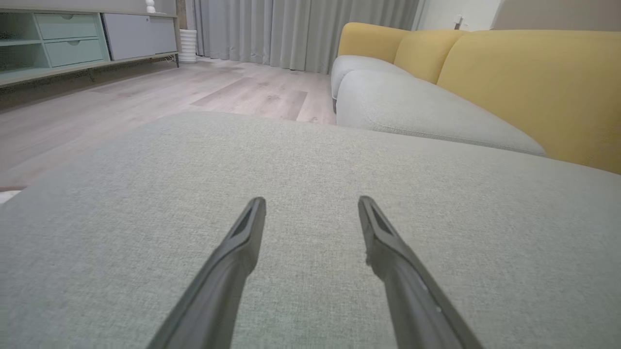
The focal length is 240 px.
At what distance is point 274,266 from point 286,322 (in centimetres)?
3.9

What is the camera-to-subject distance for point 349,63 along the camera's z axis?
1916mm

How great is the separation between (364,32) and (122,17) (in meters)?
2.169

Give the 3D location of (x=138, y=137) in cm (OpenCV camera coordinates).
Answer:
(-24.7, -6.9, 33.7)

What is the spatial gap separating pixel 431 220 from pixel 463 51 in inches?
58.80

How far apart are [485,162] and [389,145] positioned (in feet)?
0.495

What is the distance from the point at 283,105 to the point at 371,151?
1.634 metres

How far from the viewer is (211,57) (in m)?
3.439

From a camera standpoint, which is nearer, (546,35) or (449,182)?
(449,182)

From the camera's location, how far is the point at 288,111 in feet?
5.619

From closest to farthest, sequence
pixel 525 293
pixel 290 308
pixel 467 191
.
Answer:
pixel 290 308
pixel 525 293
pixel 467 191

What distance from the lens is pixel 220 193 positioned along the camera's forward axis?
0.767 feet

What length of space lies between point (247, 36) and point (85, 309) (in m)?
3.890

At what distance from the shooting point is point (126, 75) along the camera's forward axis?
2058 mm

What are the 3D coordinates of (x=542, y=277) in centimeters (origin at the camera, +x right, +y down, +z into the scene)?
(19.6, 7.8, 19.1)

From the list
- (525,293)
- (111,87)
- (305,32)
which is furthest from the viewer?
(305,32)

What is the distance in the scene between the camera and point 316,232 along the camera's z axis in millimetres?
204

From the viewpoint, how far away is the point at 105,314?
0.458ft

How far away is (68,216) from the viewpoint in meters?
0.195

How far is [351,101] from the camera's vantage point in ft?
3.254

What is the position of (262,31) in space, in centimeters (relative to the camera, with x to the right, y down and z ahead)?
(-65.7, -213.0, 324.6)

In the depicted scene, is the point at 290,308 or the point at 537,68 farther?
the point at 537,68

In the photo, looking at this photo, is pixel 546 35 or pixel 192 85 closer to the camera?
pixel 546 35
